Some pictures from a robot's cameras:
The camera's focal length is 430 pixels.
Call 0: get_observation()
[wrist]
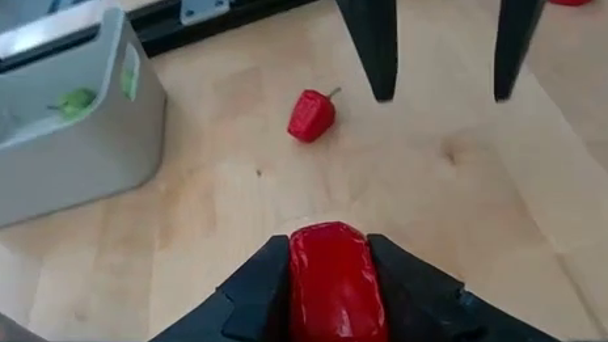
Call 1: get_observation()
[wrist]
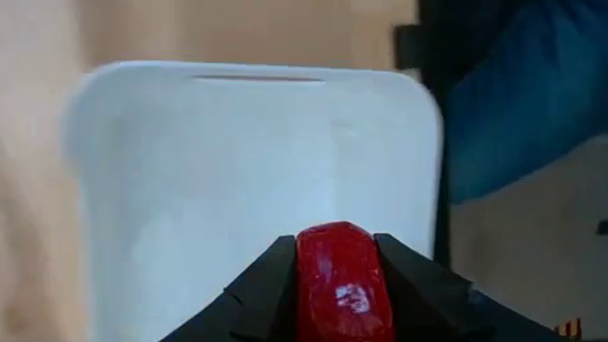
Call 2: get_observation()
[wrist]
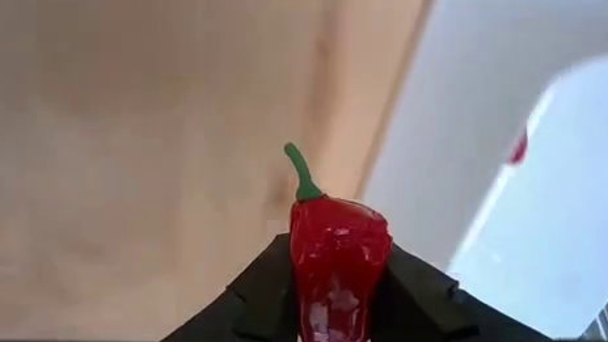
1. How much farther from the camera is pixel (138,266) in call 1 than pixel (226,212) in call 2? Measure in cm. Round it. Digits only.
5
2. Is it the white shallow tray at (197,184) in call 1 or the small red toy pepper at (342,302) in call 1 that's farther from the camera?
white shallow tray
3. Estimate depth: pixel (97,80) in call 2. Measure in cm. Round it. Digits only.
12
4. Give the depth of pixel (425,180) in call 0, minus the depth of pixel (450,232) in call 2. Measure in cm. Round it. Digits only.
11
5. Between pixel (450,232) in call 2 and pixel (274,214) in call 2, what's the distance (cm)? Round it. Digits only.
7
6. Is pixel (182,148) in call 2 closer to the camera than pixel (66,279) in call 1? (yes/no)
yes
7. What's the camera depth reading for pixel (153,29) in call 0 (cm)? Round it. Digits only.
43
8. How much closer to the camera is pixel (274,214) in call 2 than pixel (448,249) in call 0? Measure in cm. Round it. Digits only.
5
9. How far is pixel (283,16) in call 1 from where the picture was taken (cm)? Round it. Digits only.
23
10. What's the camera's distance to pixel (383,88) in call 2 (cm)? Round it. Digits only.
18
